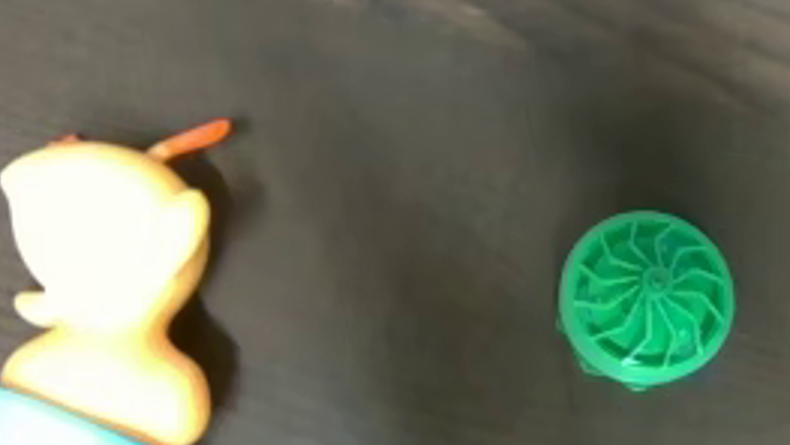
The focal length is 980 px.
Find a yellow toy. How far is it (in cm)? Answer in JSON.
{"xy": [94, 407], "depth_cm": 25.0}
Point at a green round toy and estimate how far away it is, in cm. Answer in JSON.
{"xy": [650, 305], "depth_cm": 28.2}
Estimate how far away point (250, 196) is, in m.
0.310
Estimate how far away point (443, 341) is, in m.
0.304
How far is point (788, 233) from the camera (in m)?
0.322
